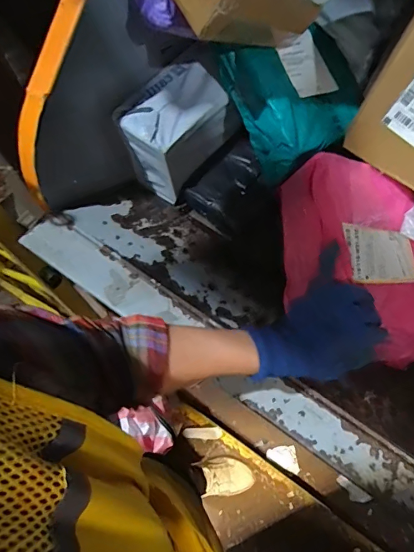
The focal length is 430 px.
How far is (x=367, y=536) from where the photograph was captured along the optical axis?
114.3cm

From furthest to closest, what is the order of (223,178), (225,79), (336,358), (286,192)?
1. (223,178)
2. (225,79)
3. (286,192)
4. (336,358)

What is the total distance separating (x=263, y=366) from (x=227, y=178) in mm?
396

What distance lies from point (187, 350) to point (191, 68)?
1.606 feet

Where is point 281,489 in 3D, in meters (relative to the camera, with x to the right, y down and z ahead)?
(0.219, 0.627, 1.218)

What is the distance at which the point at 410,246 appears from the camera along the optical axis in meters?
0.573

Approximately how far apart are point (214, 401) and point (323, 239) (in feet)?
3.098

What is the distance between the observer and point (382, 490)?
49.4 centimetres

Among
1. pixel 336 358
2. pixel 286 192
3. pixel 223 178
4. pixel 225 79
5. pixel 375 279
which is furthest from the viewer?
pixel 223 178

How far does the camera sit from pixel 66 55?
2.022 feet

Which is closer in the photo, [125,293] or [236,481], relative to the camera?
[125,293]

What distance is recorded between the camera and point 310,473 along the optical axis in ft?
4.001

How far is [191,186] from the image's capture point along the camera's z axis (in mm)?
754

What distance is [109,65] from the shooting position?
0.670 metres

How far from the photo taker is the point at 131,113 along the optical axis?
2.236ft

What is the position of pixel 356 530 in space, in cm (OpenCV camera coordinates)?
(42.5, 72.5, 115.4)

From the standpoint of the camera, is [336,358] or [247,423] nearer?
[336,358]

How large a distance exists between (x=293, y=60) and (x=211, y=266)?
0.340 m

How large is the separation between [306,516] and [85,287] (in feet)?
3.244

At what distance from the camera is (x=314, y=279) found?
1.692ft

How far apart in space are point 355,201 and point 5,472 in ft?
1.592

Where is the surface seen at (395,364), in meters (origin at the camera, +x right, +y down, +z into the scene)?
(0.263, 0.123, 0.566)

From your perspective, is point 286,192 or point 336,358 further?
point 286,192
